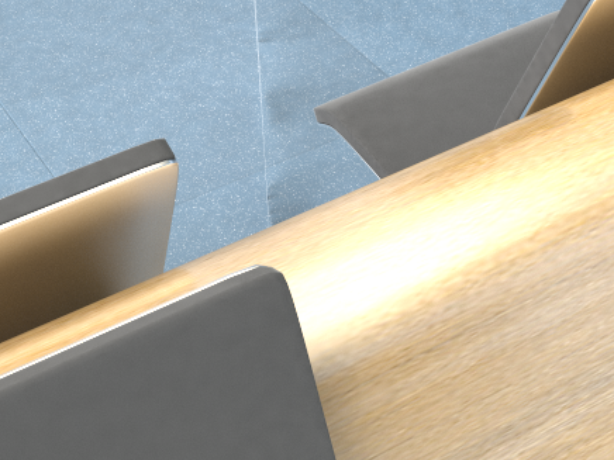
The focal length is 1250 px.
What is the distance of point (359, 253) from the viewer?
3.74ft

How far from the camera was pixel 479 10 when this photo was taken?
2859 mm

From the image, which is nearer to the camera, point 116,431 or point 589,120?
point 116,431

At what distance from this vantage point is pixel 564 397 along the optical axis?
1250 mm

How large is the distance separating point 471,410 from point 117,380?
1.33 feet

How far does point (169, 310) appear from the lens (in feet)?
3.11

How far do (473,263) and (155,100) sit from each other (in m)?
1.59

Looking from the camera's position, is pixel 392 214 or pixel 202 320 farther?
pixel 392 214

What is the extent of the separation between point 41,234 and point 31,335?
0.09 meters

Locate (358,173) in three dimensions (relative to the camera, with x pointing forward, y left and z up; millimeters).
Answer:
(2447, -100, 110)

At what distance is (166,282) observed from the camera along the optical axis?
1129 millimetres

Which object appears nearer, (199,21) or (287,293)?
(287,293)

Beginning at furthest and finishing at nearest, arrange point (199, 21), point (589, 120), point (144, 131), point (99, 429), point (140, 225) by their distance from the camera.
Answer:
point (199, 21), point (144, 131), point (589, 120), point (140, 225), point (99, 429)

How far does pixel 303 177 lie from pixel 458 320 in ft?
4.30

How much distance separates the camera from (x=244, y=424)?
0.99 metres

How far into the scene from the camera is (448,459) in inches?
47.2

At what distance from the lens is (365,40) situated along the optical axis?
2.79 m

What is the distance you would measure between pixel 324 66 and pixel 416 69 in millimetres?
717

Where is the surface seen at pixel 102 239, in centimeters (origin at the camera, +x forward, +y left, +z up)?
(115, 19, -1)

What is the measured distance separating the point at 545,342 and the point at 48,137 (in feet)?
5.18

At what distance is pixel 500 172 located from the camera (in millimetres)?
1216

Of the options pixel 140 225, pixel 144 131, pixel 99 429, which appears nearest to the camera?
pixel 99 429

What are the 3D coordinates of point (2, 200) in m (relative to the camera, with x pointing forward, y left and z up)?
(1.04, 0.26, 0.02)
